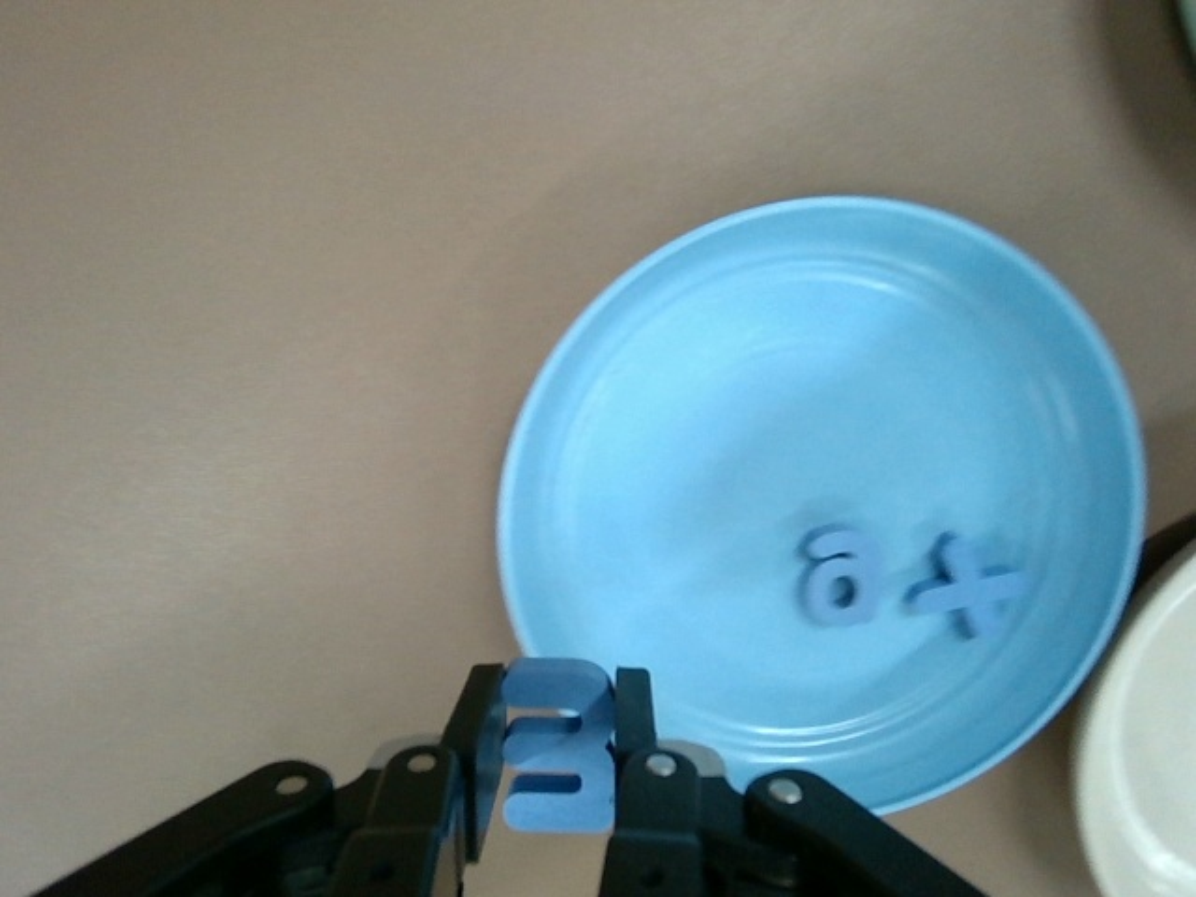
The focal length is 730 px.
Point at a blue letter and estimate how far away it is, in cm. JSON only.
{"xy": [557, 744], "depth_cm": 14.8}
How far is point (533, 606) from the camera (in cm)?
22.5
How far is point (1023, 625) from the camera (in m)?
0.243
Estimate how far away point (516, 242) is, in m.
0.228
